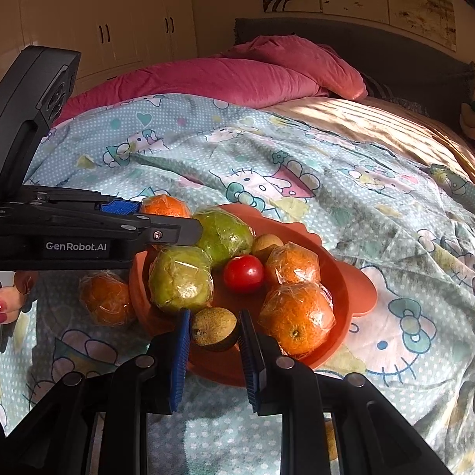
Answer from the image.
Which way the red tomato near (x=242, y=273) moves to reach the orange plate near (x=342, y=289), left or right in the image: right.
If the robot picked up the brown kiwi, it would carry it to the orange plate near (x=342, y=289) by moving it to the right in the frame.
